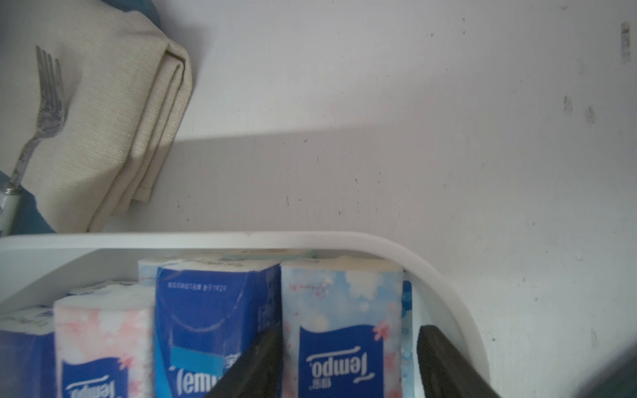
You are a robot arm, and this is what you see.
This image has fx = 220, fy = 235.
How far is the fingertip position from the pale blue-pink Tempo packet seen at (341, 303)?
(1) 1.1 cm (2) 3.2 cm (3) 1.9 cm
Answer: 2
